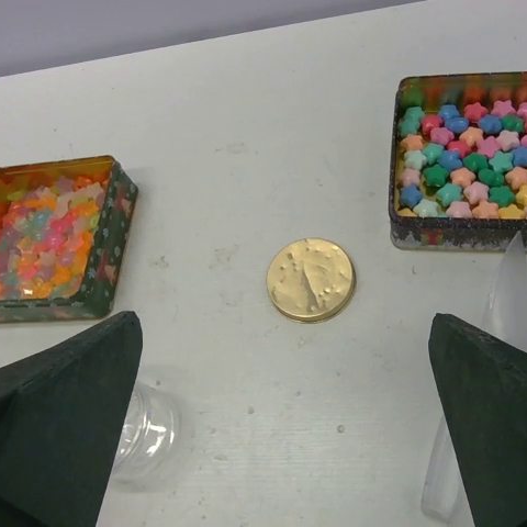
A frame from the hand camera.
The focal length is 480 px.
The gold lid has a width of 8.3cm.
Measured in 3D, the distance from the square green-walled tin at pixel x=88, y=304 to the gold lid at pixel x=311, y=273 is 21.4cm.
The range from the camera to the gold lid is 44.7cm.
